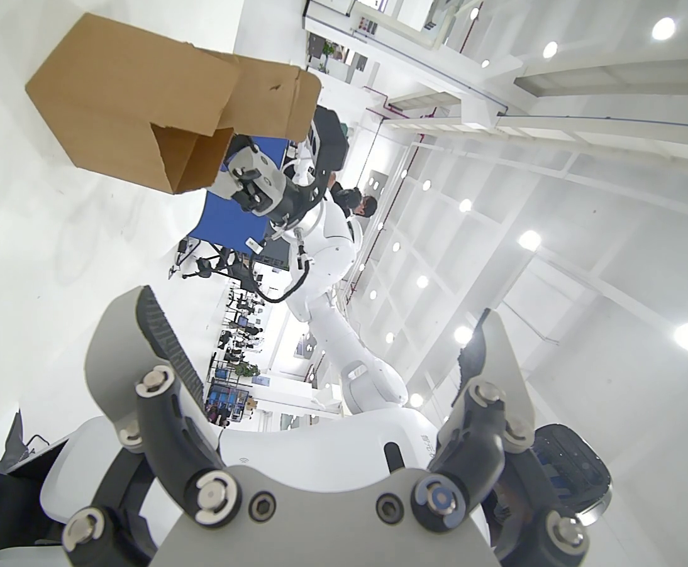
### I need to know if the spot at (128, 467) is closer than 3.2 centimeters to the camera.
No

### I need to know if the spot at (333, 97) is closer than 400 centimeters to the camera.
No

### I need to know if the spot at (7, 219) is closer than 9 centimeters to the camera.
No

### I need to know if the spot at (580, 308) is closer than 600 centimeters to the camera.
Yes

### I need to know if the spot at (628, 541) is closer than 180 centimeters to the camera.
No

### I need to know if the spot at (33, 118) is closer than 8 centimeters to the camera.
No

